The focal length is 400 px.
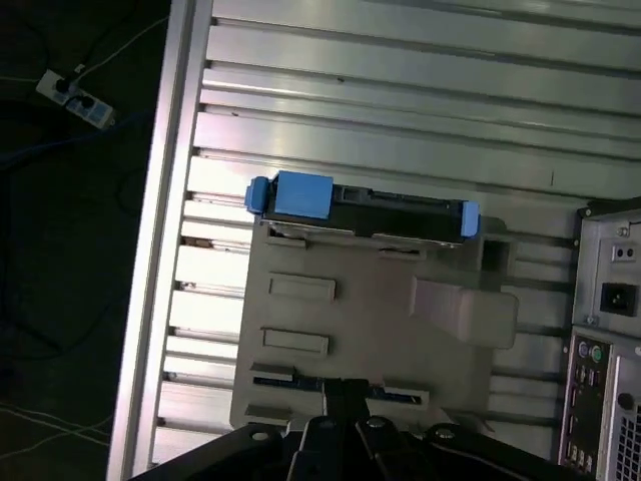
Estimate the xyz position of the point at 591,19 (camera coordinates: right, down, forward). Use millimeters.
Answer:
(246, -203, 355)

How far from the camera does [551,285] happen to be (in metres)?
0.35

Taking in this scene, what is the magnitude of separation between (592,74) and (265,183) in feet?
1.12

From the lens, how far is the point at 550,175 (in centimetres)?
35.1

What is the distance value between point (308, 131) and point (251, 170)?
0.201ft

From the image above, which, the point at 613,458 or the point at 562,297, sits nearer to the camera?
the point at 613,458

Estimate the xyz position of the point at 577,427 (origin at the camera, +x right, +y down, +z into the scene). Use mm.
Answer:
(212, 149, 321)

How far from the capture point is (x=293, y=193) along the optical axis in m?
0.19

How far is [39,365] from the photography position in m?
1.16

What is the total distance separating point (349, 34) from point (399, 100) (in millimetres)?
76

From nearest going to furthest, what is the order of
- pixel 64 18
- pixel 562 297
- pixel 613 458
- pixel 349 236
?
pixel 349 236
pixel 613 458
pixel 562 297
pixel 64 18

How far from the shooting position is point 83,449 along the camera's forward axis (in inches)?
45.67

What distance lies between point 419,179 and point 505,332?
18.1 cm

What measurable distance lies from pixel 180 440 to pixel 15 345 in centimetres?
112.8

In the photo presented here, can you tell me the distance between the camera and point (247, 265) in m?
0.35

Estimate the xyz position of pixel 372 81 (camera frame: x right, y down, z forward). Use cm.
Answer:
(4.8, -14.6, 35.5)

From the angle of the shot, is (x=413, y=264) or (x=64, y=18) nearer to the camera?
(x=413, y=264)

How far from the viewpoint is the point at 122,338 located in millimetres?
1169

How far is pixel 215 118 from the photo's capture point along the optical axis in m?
0.35

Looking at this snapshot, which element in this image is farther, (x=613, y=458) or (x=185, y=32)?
(x=185, y=32)

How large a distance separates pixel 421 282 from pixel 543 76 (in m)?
0.22

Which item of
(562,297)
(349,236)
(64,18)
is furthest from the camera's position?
(64,18)

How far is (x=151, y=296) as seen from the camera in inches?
13.84
